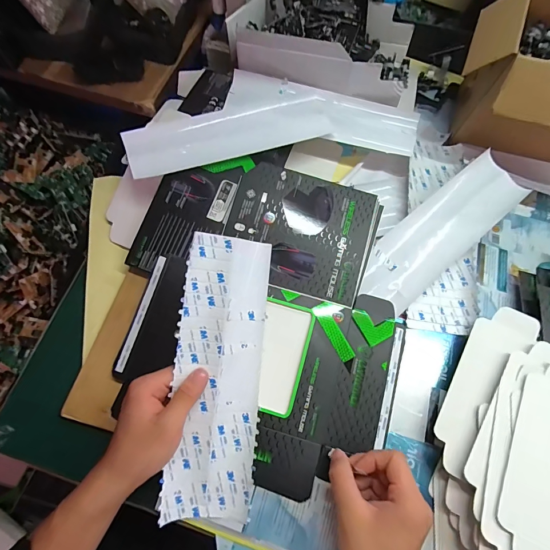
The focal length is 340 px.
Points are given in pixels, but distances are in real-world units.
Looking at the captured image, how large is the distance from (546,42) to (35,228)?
817mm

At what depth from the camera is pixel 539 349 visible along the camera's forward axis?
38.3 cm

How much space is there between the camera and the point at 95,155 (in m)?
0.669

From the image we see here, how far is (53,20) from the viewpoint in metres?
0.577

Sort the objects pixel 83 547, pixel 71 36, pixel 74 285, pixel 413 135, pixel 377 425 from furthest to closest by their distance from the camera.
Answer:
1. pixel 71 36
2. pixel 413 135
3. pixel 74 285
4. pixel 377 425
5. pixel 83 547

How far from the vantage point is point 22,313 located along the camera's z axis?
540 millimetres

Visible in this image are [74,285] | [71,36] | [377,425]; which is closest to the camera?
[377,425]

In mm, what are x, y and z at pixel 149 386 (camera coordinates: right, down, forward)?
(-120, 106, 324)

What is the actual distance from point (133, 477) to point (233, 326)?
0.525 feet

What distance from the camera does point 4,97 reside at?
0.677m

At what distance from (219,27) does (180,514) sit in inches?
29.96

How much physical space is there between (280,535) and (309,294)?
255 millimetres

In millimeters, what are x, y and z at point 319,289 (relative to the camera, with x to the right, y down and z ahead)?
(56, 18, 421)

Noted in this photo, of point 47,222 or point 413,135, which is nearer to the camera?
point 413,135

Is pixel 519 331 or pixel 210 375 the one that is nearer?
pixel 210 375

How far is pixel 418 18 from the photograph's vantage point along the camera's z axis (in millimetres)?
649

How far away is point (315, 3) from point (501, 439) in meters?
0.624

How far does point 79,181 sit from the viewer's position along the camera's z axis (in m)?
0.621

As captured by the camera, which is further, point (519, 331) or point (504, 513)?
point (519, 331)

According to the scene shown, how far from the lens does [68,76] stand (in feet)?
1.892

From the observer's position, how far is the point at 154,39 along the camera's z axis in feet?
1.944

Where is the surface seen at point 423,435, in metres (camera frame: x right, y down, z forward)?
(0.168, 0.181, 0.384)

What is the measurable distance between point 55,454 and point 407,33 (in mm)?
791
